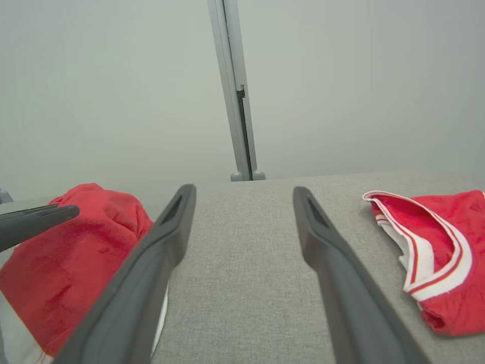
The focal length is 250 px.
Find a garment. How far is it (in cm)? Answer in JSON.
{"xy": [77, 242], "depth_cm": 21.8}
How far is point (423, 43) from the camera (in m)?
0.553
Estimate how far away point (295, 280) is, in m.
0.254
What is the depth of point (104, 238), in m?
0.232
